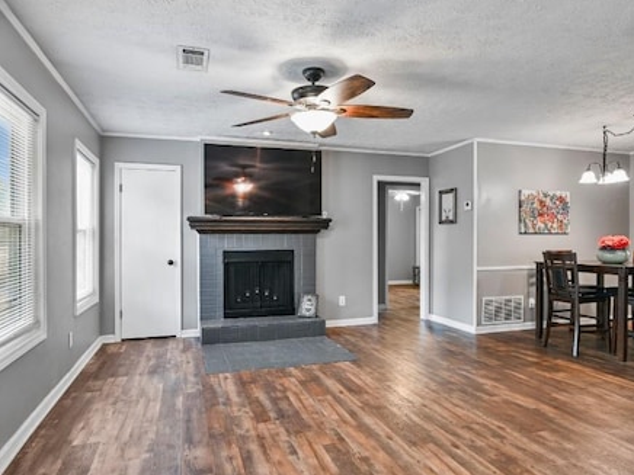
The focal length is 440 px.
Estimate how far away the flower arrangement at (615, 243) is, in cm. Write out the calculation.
Endpoints: (597, 242), (630, 242)
True span ≈ 33.8 cm
Span in the image = 630 − 597 = 33 px
Depth = focal length × true span / span in the image = 440 × 33.8 / 33 = 450.7 cm
